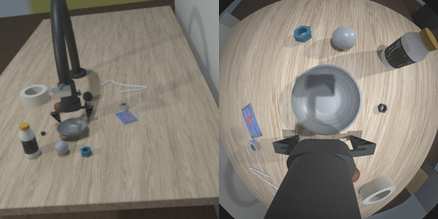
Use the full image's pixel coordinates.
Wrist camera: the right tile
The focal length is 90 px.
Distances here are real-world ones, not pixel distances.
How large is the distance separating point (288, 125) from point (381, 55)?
232 millimetres

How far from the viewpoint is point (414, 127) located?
6.24 inches

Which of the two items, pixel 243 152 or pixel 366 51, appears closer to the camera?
pixel 366 51

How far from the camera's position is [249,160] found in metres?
0.19

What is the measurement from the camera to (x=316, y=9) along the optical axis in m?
0.12

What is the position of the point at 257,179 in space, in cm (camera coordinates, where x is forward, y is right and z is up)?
(21.4, -30.9, -30.4)

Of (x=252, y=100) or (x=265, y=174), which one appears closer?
(x=252, y=100)

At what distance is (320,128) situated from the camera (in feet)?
0.47

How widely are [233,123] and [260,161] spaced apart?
0.498ft

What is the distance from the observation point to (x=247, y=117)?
164 millimetres

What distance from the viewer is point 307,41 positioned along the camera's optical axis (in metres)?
0.14

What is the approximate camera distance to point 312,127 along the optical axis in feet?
0.46

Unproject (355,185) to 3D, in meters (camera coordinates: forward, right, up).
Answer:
(0.192, 0.080, -0.226)

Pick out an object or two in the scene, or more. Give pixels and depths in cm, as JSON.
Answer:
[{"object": "card", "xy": [251, 121], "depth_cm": 16.6}, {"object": "bowl", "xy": [326, 99], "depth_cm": 15.0}, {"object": "key", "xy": [299, 128], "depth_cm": 16.1}, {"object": "nut", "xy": [384, 109], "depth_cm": 15.0}, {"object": "bottle", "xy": [403, 53], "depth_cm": 7.7}, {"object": "ball", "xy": [344, 37], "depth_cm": 10.0}]

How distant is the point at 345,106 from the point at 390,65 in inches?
4.66

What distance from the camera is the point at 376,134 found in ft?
0.53

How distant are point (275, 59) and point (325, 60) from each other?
0.10m
